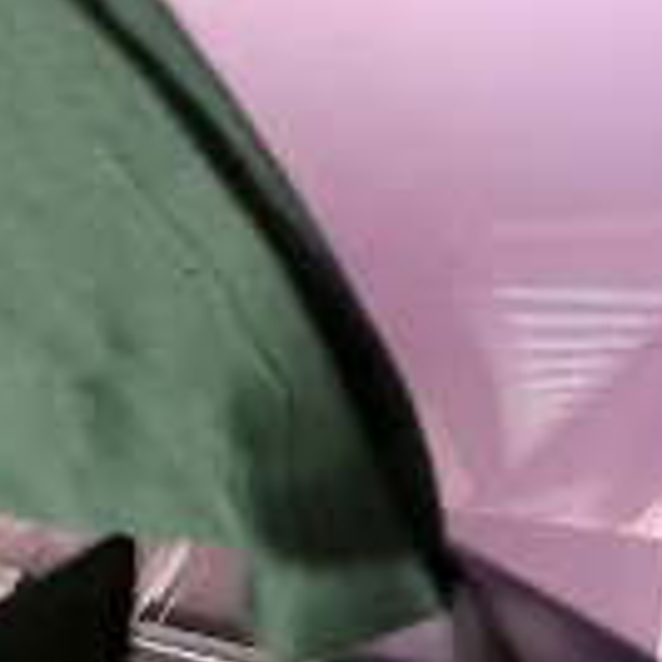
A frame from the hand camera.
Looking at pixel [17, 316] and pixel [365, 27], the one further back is pixel [17, 316].
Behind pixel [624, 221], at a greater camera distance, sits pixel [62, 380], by 6 centimeters.
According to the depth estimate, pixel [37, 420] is 20 centimeters from the camera.
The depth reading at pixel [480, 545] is 19 centimeters.
